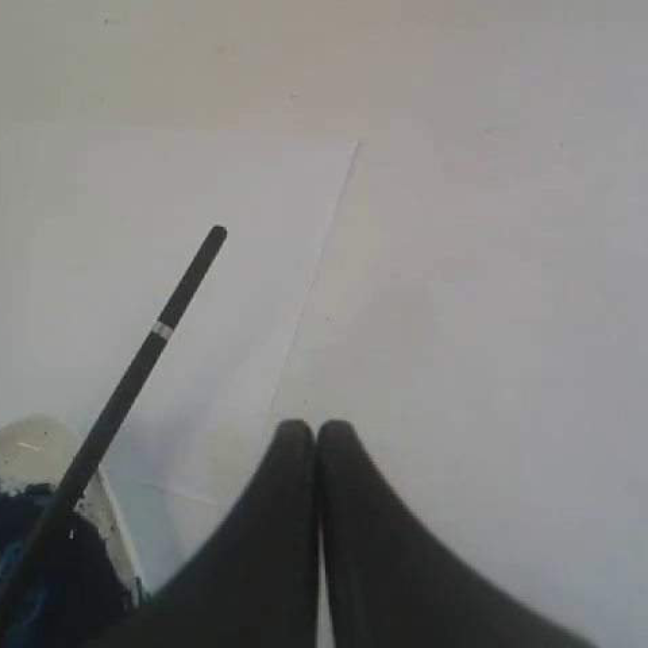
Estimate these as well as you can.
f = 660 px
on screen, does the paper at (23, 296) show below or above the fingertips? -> above
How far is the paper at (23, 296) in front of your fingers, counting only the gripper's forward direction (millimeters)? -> 281 mm
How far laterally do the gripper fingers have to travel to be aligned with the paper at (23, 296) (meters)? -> 0.167 m left
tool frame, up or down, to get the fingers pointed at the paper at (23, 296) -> down
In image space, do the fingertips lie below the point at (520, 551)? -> no
